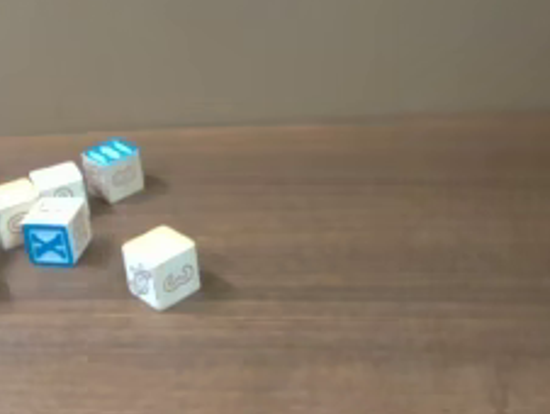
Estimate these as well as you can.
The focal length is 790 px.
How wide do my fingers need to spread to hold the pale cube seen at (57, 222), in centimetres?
~3.9 centimetres

